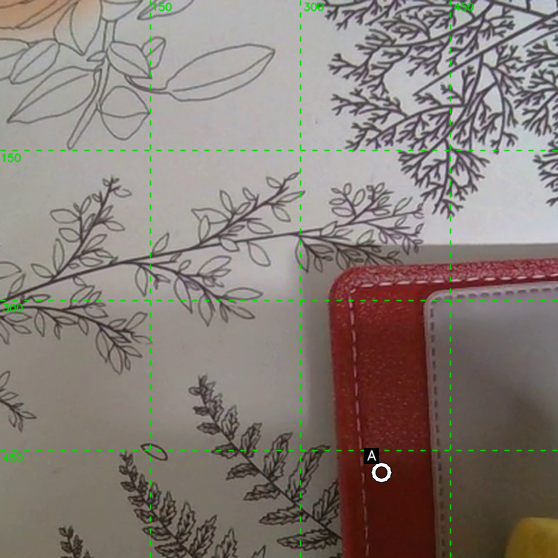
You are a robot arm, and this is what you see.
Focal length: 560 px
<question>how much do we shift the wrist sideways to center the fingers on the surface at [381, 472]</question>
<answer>2.5 cm to the right</answer>
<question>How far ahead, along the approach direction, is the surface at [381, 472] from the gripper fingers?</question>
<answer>0.6 cm</answer>
